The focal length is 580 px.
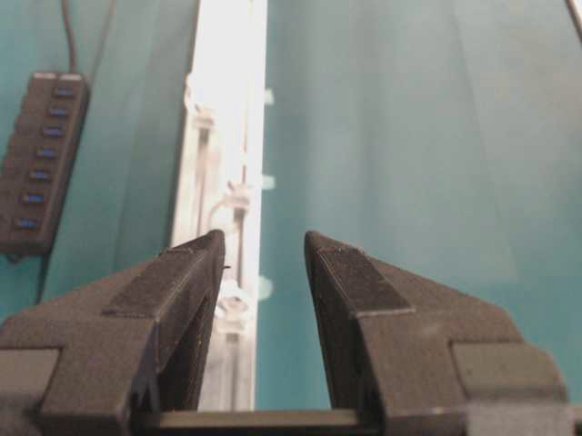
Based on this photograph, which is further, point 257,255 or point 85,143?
point 85,143

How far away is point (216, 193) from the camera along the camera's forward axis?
418 millimetres

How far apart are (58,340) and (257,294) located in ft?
1.03

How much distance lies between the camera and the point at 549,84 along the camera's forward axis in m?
0.54

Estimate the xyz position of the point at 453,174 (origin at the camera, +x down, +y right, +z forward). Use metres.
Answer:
(-0.032, 0.142, 0.471)

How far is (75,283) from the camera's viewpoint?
1.290 feet

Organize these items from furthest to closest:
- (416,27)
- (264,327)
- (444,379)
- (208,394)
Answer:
(416,27) → (264,327) → (208,394) → (444,379)

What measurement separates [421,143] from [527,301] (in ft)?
0.50

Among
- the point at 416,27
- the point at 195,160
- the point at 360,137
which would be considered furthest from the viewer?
the point at 416,27

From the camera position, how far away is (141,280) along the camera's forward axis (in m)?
0.11

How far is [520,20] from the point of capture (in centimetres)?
58.7

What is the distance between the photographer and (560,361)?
39.0 cm

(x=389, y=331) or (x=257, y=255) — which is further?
(x=257, y=255)

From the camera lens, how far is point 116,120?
47.6 centimetres

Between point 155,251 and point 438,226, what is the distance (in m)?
0.21

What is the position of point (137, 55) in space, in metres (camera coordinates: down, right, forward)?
(-0.142, -0.127, 0.518)

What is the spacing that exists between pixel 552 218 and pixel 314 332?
21.7 centimetres

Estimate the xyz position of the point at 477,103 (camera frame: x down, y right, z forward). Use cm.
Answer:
(-10.0, 17.8, 51.8)

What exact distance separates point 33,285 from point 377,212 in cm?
25.4

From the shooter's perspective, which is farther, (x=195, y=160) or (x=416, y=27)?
(x=416, y=27)

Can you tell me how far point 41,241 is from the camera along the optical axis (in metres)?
0.40

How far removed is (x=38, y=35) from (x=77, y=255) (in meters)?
0.24

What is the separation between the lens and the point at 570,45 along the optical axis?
0.57 m
